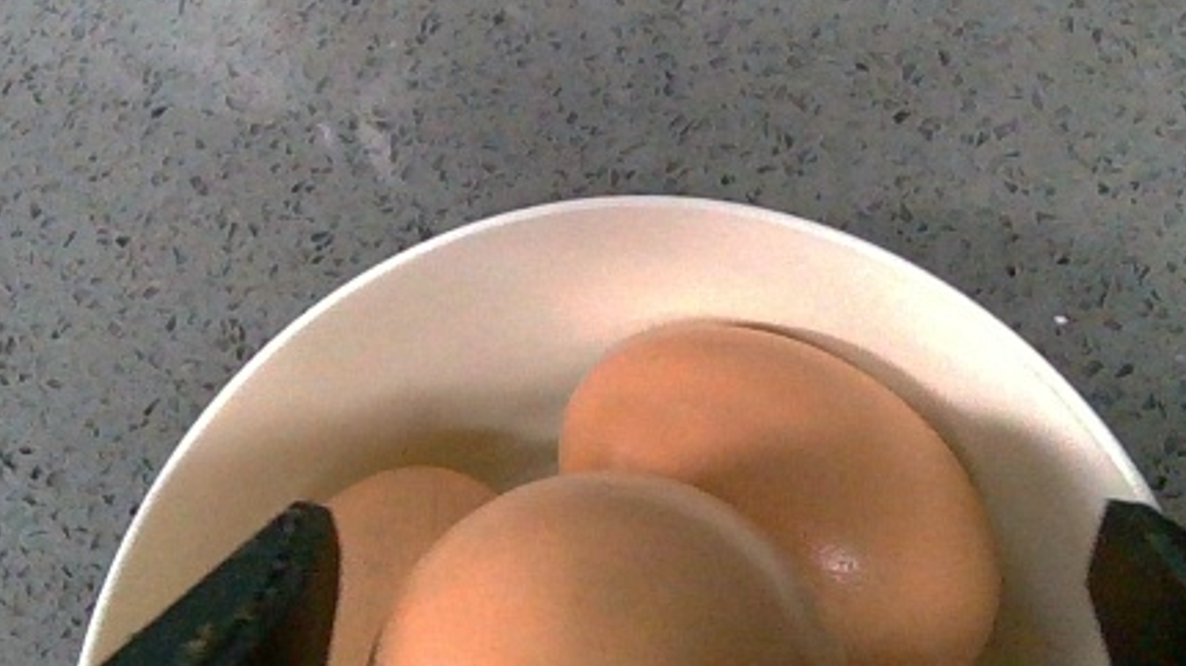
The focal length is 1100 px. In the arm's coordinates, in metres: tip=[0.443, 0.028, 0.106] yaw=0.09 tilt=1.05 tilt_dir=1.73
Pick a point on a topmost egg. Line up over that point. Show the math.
Topmost egg: pixel (749, 414)
Spot straight below the gripper: (693, 534)
Gap right in the picture ≈ 0.007 m
Gap up in the picture ≈ 0.020 m
Picture right, in the arm's axes = (cos(yaw), sin(yaw)) = (cos(0.09), sin(0.09)) = (0.996, 0.090)
Picture up, in the arm's axes = (-sin(yaw), cos(yaw)) = (-0.090, 0.996)
Move = gap right * picture right + gap up * picture up = 0.007 * (0.996, 0.090) + 0.020 * (-0.090, 0.996) = (0.005, 0.021) m
Goal = tip + move = (0.443, 0.028) + (0.005, 0.021) = (0.448, 0.049) m
Length of the move = sqrt(0.005^2 + 0.021^2) = 0.022 m
Lined up already (within 0.02 m)? 0.022 >= 0.02, so no
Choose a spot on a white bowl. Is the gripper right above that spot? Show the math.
White bowl: pixel (449, 356)
Spot straight below the gripper: (693, 534)
Gap right in the picture ≈ -0.031 m
Gap up in the picture ≈ 0.032 m
Picture right, in the arm's axes = (cos(yaw), sin(yaw)) = (cos(0.09), sin(0.09)) = (0.996, 0.090)
Picture up, in the arm's axes = (-sin(yaw), cos(yaw)) = (-0.090, 0.996)
Move = gap right * picture right + gap up * picture up = -0.031 * (0.996, 0.090) + 0.032 * (-0.090, 0.996) = (-0.034, 0.029) m
Goal = tip + move = (0.443, 0.028) + (-0.034, 0.029) = (0.409, 0.057) m
Length of the move = sqrt((-0.034)^2 + 0.029^2) = 0.045 m
Lined up (within 0.02 m)? 0.045 >= 0.02, so no
